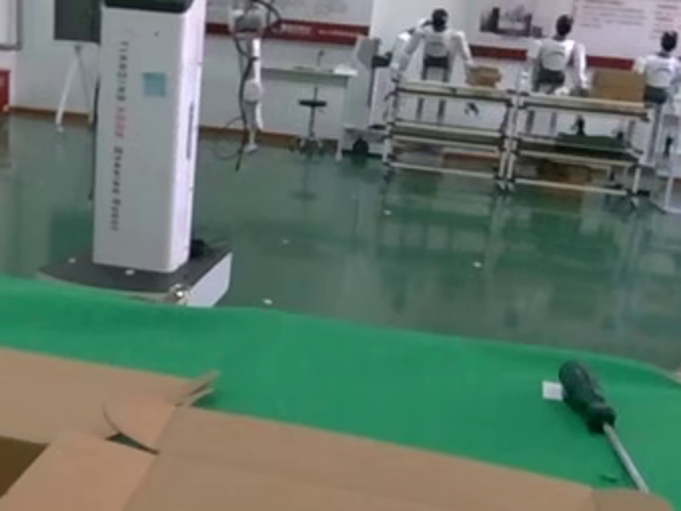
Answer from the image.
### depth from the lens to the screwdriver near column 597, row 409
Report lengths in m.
0.653 metres.

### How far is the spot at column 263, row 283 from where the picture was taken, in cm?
352.7 centimetres.

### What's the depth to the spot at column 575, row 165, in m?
6.441 metres.

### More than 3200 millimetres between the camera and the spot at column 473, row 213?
Yes.

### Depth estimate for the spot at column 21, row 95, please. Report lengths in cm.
711.2 centimetres.

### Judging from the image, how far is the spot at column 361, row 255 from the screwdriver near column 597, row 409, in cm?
347.9 centimetres.

